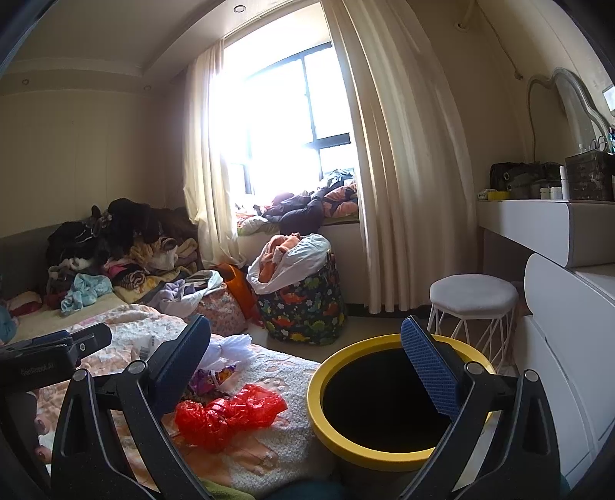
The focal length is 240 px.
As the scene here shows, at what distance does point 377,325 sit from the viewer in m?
1.360

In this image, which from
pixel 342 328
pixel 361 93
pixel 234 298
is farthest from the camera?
pixel 234 298

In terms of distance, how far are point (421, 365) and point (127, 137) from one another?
10.128ft

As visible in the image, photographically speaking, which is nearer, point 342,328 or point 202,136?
point 342,328

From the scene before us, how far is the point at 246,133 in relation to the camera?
253.1cm

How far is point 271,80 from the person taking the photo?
224.7cm

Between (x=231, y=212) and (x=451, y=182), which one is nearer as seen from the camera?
(x=451, y=182)

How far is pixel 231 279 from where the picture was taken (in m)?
1.666

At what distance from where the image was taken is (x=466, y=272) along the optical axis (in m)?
1.089

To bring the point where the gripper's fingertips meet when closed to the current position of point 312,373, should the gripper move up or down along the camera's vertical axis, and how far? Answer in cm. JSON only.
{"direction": "down", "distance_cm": 17.1}

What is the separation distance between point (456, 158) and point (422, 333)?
1.272 meters

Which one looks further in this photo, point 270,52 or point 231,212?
point 270,52

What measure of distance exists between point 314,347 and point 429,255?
2.726 ft

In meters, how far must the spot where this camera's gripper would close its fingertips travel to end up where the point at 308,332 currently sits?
1.192

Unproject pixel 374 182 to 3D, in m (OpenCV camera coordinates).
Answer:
(0.369, -0.375, 1.194)

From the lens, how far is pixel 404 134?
1112mm

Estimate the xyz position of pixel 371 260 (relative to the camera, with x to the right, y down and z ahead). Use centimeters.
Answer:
(36.0, 4.7, 126.8)

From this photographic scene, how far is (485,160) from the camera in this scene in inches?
38.16

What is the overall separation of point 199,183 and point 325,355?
5.379 feet

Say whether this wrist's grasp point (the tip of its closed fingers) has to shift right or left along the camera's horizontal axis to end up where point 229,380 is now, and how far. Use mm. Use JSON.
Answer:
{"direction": "left", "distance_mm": 130}

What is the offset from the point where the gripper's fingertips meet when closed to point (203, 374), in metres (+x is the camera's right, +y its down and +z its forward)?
(-0.159, 0.150, 0.172)

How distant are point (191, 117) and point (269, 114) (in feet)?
3.113

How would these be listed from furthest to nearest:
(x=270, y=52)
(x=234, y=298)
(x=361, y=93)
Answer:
1. (x=270, y=52)
2. (x=234, y=298)
3. (x=361, y=93)

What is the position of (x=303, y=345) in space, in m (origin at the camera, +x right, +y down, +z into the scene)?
(-0.018, 0.540, 1.303)

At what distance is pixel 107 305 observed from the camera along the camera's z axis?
2.770ft

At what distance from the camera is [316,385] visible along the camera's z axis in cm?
29.5

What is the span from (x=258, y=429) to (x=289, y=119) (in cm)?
261.4
